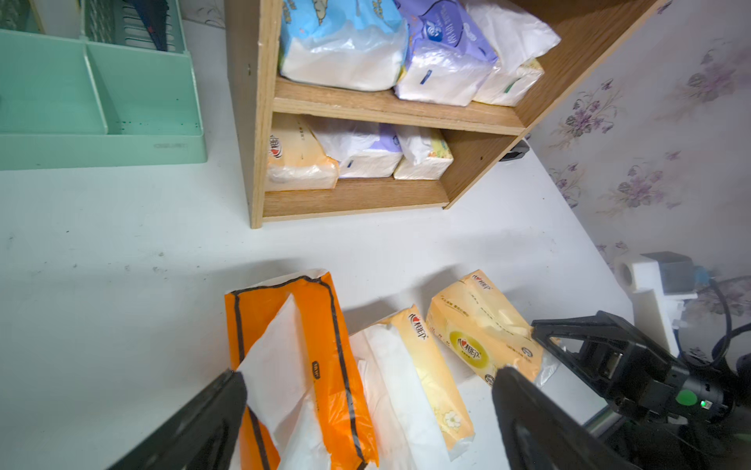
On screen, must the purple-and-white pack at (452, 57) move down or up to reach the cream-yellow bottom pack at (473, 319)?
down
So in this frame, is the gripper off to the left or the right of the cream-yellow bottom pack at (473, 319)?
left
Do the jaws appear to the right of the purple-and-white pack at (452, 57)?
No.
